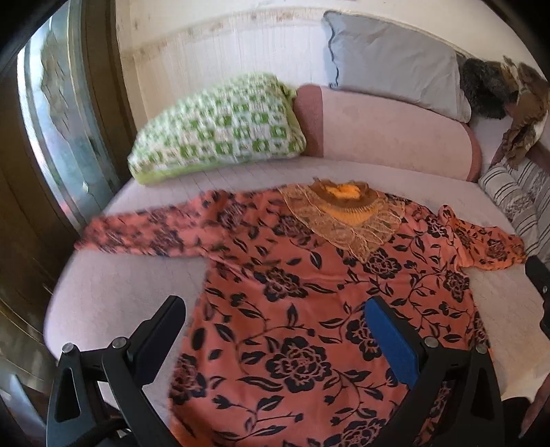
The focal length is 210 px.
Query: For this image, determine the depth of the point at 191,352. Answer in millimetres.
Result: 222 mm
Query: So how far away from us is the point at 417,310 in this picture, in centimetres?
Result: 25.1 cm
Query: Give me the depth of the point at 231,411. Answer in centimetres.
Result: 17.6 cm
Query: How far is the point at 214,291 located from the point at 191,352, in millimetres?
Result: 95 mm
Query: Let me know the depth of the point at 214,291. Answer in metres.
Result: 0.286 m
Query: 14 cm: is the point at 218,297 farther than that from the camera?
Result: yes
